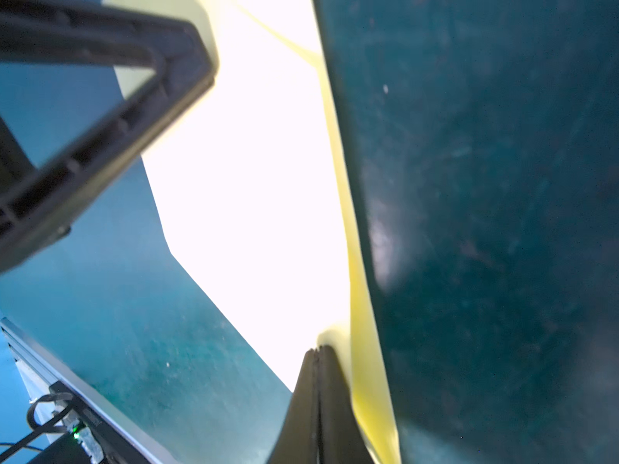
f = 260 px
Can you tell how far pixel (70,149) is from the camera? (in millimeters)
65 millimeters.
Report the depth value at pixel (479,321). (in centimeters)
6.9 centimeters.
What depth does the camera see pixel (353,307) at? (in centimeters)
8.4 centimeters.
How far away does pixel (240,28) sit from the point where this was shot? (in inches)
2.9 inches.
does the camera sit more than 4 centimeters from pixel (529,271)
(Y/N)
Y.
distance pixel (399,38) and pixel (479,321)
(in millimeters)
69 millimeters.
